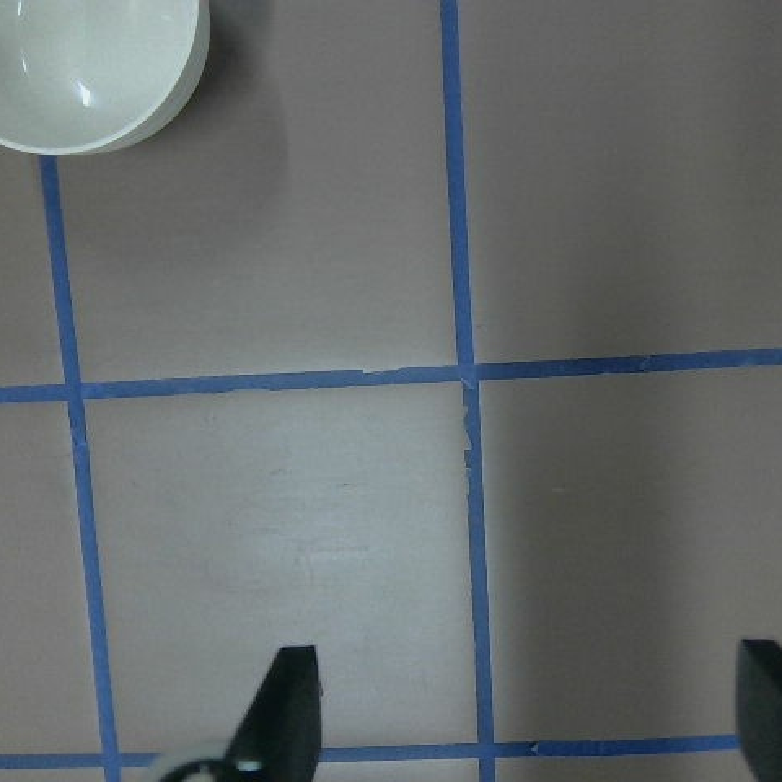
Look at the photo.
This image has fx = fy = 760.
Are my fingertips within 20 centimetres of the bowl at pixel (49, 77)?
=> no
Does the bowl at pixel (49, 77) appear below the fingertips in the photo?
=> no
